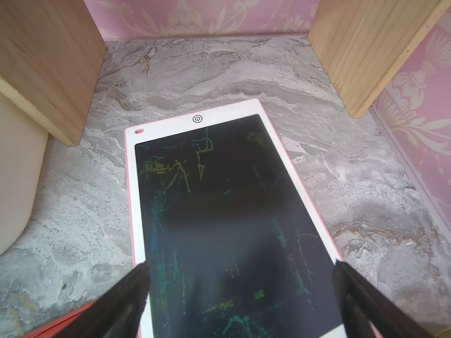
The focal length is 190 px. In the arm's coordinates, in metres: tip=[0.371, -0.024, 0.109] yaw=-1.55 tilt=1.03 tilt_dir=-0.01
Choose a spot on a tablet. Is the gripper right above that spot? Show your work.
Tablet: pixel (231, 237)
Spot straight below the gripper: (235, 283)
Error right in the image ≈ -0.004 m
Error up in the image ≈ 0.037 m
Image right, in the arm's axes = (cos(yaw), sin(yaw)) = (cos(-1.55), sin(-1.55)) = (0.021, -1.000)
Image up, in the arm's axes = (-sin(yaw), cos(yaw)) = (1.000, 0.021)
Move = error right × image right + error up × image up = -0.004 × (0.021, -1.000) + 0.037 × (1.000, 0.021) = (0.037, 0.005) m
New position = tip + move = (0.371, -0.024) + (0.037, 0.005) = (0.408, -0.019) m
Length of the move = √(0.037² + 0.005²) = 0.037 m
Lined up (within 0.02 m)? 0.037 ≥ 0.02, so no
